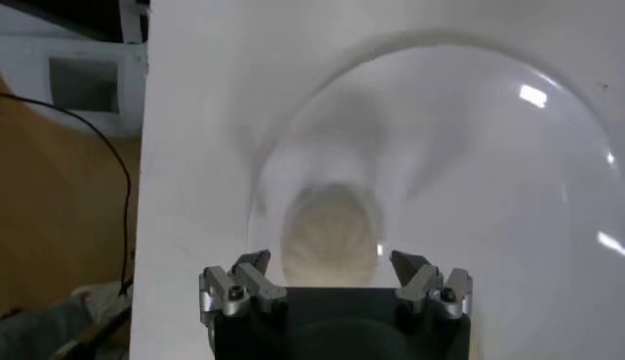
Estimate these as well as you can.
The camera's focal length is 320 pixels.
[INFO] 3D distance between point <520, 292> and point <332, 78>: 25.5 cm
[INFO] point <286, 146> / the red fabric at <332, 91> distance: not in the image
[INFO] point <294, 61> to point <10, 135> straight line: 125.6 cm
